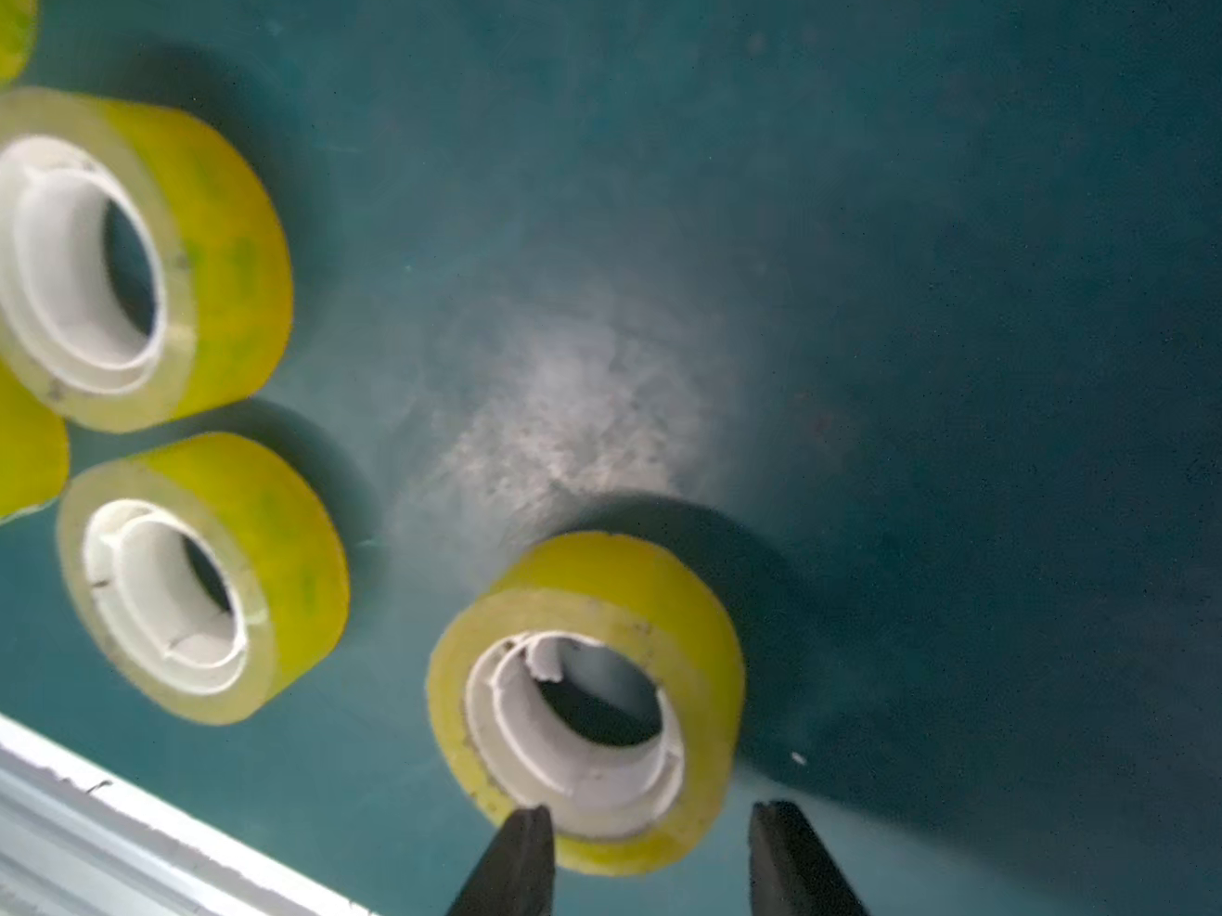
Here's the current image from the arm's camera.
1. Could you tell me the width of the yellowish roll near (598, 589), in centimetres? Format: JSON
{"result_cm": 4.5}
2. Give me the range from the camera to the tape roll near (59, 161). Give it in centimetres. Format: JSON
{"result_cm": 9.2}
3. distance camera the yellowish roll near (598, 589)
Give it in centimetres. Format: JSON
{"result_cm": 8.6}
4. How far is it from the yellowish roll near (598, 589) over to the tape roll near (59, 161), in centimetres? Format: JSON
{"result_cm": 9.9}
